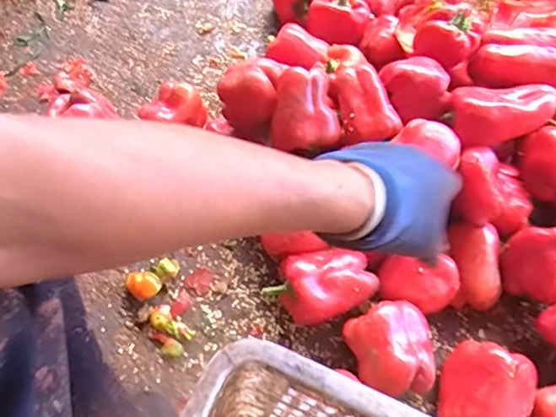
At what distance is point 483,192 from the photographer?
0.646 m

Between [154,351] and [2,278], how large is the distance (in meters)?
0.464

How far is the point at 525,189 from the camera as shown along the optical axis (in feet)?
2.430

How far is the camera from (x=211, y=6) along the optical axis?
37.94 inches

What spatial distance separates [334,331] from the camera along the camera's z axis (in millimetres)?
688

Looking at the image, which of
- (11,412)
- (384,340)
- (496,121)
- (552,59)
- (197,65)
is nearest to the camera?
(11,412)

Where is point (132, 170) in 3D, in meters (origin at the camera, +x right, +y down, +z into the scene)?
(-0.062, -0.016, 0.223)

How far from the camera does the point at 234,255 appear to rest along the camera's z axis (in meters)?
0.725

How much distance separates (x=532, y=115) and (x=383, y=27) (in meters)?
0.295

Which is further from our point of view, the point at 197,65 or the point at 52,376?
the point at 197,65

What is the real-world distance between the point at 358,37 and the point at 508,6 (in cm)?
22.3

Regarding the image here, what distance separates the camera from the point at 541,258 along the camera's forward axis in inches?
26.09

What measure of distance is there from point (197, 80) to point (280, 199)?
636 millimetres

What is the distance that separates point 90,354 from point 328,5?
65.4cm

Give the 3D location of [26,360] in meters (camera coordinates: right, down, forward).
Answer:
(-0.144, 0.087, 0.298)

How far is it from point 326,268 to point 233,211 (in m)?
0.394

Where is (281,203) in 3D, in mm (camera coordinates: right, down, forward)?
(2, -3, 293)

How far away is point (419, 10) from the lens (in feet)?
2.763

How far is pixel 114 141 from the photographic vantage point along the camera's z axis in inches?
8.60

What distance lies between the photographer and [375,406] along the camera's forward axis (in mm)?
376

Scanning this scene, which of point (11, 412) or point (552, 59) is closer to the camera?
point (11, 412)

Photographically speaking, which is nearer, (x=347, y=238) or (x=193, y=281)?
(x=347, y=238)

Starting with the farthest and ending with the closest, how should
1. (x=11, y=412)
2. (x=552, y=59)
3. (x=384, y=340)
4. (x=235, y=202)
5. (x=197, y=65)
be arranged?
(x=197, y=65) → (x=552, y=59) → (x=384, y=340) → (x=11, y=412) → (x=235, y=202)
